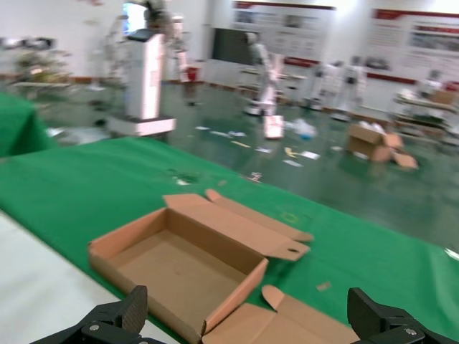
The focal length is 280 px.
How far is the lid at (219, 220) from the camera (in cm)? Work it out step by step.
True span ≈ 32.1 cm
Endpoints: (166, 196), (300, 256)
Span in the image = √((300 - 166)² + (256 - 196)²) = 147 px
Distance = focal length × true span / span in the image = 280 × 32.1 / 147 = 61.1 cm
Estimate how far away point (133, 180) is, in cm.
79.4
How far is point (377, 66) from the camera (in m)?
5.882
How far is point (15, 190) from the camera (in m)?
0.647
